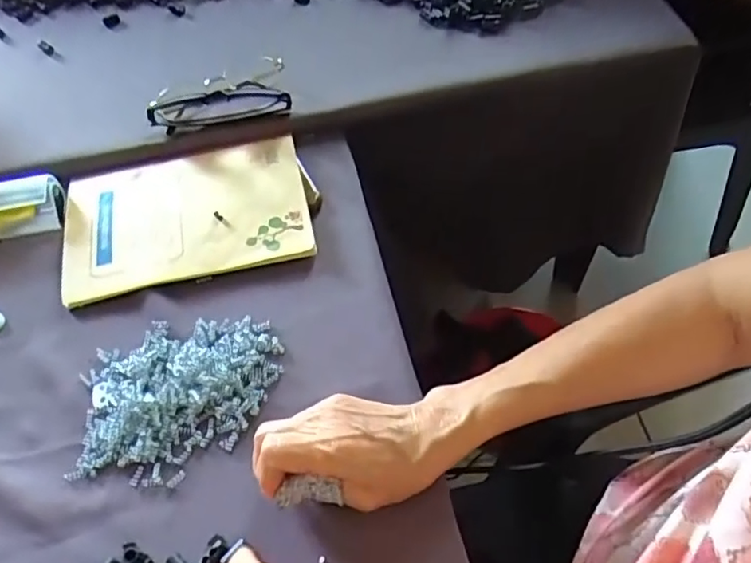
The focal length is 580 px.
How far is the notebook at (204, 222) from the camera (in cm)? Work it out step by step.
Edge pixels: (61, 257), (308, 203)
Real span ~ 22.1 cm
Apparent span = sqrt((308 - 61)**2 + (257 - 203)**2) = 253 px
Distance = focal length * real span / apparent span = 580 * 22.1 / 253 = 50.7 cm
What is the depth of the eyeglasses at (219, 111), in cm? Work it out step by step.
Edge pixels: (147, 119), (289, 93)
Real span ~ 13.8 cm
Apparent span = sqrt((289 - 147)**2 + (119 - 93)**2) = 144 px
Distance = focal length * real span / apparent span = 580 * 13.8 / 144 = 55.6 cm
